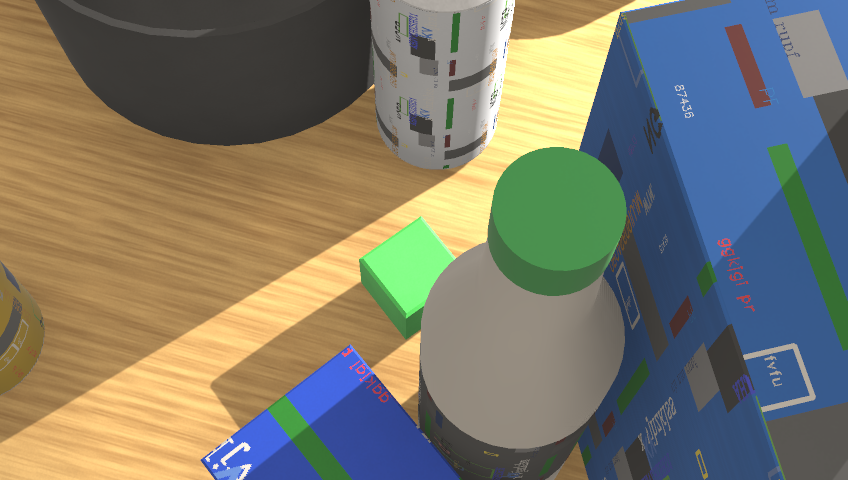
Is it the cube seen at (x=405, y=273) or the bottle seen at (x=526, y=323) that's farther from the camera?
the cube

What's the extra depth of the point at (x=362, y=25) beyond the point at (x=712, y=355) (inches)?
about 7.8 inches

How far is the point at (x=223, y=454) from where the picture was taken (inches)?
about 16.1 inches

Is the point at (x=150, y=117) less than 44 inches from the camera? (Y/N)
Y

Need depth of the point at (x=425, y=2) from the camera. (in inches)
about 16.0 inches

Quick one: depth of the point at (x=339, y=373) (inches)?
about 16.5 inches

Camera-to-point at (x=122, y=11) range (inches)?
about 21.7 inches

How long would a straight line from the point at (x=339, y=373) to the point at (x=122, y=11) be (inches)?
about 8.9 inches

